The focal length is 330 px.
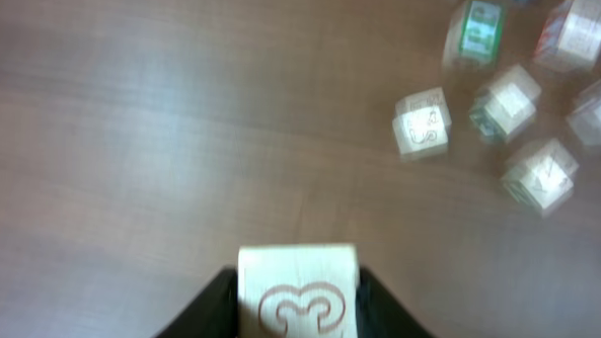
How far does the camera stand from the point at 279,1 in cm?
28.7

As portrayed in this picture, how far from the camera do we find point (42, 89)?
291 millimetres

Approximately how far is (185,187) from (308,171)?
0.351ft

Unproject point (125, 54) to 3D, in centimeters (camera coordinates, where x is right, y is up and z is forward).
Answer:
(-15.6, 10.2, 29.0)

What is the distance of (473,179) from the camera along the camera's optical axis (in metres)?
0.277

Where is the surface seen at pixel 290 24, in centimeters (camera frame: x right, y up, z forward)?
(-0.9, 12.6, 28.6)

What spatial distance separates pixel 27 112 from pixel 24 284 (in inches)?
6.00

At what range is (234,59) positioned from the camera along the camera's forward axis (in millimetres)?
287

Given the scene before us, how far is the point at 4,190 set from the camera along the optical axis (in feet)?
0.950

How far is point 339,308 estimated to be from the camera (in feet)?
0.248

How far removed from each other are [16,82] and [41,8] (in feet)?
0.231

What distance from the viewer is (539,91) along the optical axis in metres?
0.278

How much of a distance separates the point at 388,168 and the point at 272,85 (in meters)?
0.123

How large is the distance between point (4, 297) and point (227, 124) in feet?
0.813

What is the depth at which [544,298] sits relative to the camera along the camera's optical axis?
0.894ft

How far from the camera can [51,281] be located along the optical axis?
0.286 m

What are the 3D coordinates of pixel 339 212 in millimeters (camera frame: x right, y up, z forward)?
(33, -37, 280)

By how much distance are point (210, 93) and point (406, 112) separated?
0.165 meters
